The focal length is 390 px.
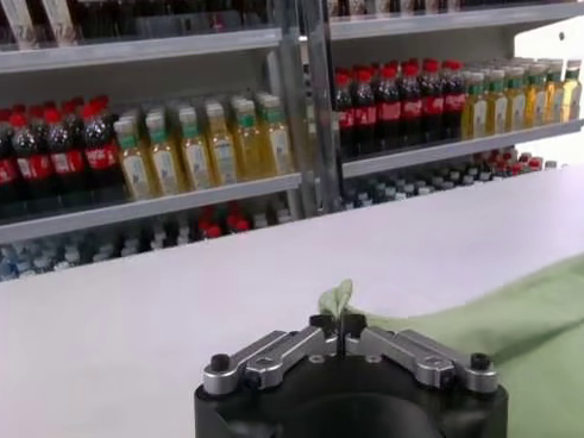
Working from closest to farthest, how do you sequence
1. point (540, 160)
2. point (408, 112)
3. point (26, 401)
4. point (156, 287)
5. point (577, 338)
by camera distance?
1. point (577, 338)
2. point (26, 401)
3. point (156, 287)
4. point (408, 112)
5. point (540, 160)

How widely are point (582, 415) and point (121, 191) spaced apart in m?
0.979

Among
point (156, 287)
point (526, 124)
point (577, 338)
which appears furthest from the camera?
point (526, 124)

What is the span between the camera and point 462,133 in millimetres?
1184

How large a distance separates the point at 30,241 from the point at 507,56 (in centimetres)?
183.4

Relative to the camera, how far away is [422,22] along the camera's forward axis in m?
1.030

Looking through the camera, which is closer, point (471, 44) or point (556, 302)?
point (556, 302)

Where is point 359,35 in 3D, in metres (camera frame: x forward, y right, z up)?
(1.010, 0.178, 0.481)

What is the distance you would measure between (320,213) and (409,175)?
0.544 meters

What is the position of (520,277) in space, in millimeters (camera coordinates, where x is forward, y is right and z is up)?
(324, 197, -51)

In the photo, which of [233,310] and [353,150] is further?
[353,150]

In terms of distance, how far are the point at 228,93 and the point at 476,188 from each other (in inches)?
36.82

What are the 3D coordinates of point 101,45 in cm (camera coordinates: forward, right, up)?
(87.5, -41.7, 37.9)

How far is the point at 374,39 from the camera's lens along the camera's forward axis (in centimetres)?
134.6

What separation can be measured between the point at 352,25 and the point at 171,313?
89.0 cm

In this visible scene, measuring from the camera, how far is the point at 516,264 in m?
0.370

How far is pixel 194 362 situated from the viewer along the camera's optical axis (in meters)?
0.307

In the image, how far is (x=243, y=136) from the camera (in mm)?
1015

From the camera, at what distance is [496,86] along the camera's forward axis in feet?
3.772

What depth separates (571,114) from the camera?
4.084ft

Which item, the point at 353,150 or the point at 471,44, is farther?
the point at 471,44

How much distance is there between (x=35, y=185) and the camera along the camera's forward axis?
92.6 centimetres

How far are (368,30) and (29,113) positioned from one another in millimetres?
881
